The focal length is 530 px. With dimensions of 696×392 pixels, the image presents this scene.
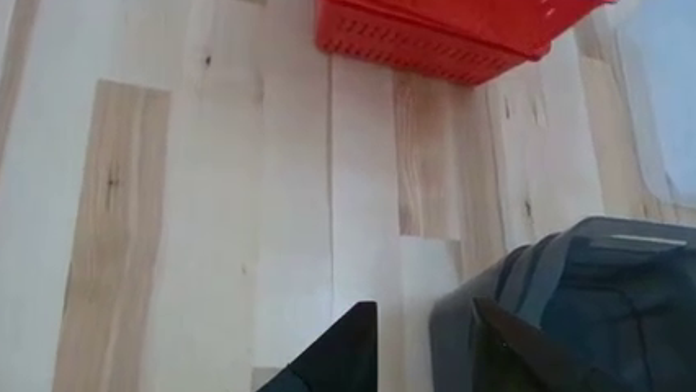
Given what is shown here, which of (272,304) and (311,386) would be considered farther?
(272,304)

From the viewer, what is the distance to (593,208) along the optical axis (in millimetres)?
404

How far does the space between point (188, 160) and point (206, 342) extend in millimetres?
102

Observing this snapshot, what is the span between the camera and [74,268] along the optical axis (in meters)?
0.264

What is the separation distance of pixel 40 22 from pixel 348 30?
6.82 inches

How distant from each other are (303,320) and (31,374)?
131 mm

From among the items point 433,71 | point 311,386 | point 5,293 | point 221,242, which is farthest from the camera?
point 433,71

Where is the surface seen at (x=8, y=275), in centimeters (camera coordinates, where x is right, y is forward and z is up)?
(-16.0, 25.3, -3.8)

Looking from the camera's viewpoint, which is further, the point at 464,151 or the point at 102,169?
the point at 464,151

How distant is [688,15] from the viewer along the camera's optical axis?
407 millimetres

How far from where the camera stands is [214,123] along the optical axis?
1.043 ft

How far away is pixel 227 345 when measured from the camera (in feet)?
0.901

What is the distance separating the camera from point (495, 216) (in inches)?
14.47

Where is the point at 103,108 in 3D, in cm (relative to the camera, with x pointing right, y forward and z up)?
(-13.4, 29.8, 4.7)

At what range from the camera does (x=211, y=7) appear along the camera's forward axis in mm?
346

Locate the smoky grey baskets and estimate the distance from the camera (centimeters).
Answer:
[613,329], 31.6 centimeters

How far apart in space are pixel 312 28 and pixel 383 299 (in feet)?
0.620

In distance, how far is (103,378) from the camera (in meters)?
0.250
